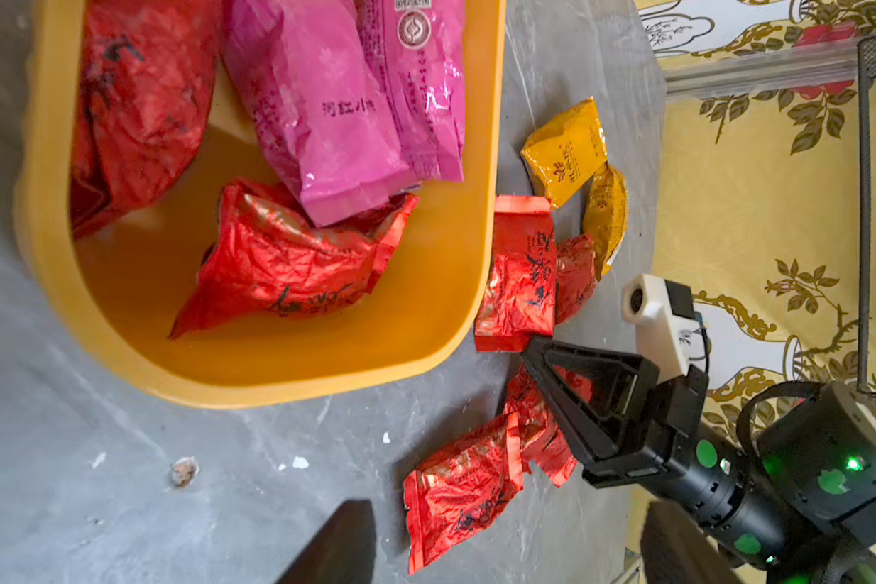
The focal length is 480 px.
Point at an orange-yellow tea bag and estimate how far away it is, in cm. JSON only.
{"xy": [566, 148], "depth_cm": 39.2}
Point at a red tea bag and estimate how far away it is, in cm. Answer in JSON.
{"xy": [519, 296], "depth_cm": 32.2}
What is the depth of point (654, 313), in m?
0.355
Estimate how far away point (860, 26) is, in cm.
69.1
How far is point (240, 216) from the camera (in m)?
0.152
